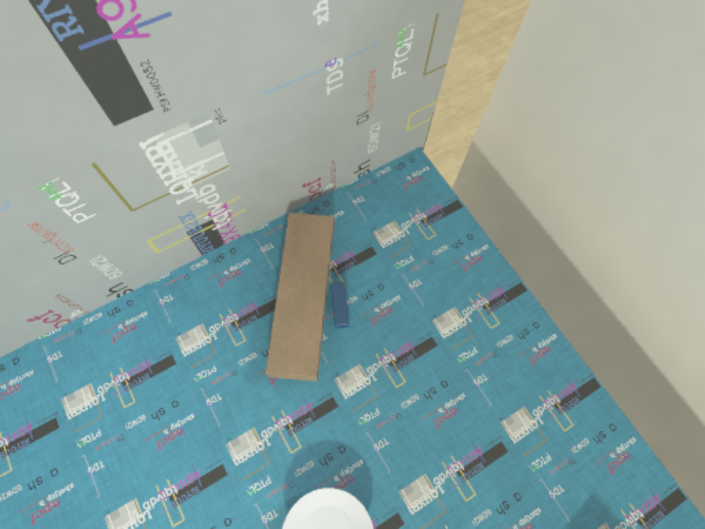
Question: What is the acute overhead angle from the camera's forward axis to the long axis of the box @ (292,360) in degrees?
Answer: 1 deg

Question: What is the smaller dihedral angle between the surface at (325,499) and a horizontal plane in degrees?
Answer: 52 deg

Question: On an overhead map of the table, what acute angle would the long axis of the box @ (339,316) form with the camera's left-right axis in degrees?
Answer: 83 deg

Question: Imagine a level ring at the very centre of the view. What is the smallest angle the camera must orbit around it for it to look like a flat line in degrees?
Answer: 68 deg

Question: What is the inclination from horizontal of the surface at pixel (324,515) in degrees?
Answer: 1 deg

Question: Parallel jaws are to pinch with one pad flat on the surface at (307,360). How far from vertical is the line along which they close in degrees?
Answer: 0 deg

